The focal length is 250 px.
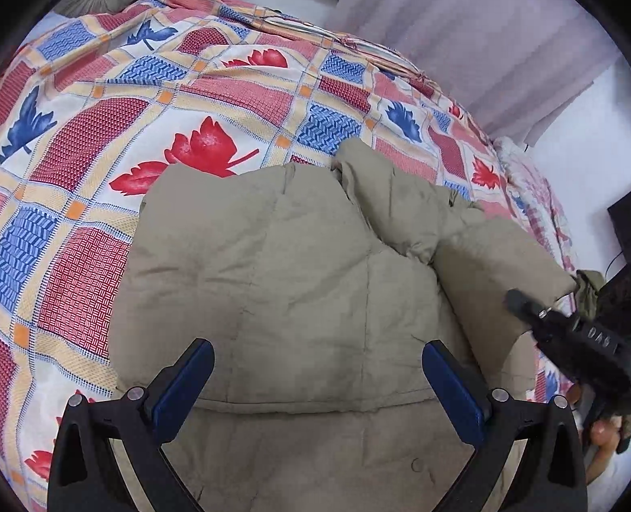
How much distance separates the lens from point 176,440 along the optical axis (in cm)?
10.8

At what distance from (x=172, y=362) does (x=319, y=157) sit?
0.294 meters

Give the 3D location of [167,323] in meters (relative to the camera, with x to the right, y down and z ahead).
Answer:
(-0.097, 0.043, 0.139)

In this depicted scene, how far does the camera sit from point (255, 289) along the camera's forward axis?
0.572 ft

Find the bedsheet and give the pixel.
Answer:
[92,127]

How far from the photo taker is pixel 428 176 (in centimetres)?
41.2

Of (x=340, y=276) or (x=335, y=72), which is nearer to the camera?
(x=340, y=276)

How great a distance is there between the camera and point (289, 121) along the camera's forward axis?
11.92 inches

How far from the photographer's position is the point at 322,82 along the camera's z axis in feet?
1.080

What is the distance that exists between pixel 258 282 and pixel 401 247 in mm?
169

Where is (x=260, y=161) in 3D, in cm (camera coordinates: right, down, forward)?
(-6.4, -11.2, 27.4)

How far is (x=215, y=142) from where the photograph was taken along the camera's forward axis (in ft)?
0.819

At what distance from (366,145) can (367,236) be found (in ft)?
0.415

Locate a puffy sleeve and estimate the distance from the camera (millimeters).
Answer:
(399, 211), 262 millimeters

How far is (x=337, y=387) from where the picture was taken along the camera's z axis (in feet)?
0.552

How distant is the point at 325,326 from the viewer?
18.4 centimetres

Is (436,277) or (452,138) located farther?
(452,138)

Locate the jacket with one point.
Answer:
(282,275)

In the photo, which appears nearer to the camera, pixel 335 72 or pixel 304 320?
pixel 304 320

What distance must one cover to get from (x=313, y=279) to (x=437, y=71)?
3.096 ft
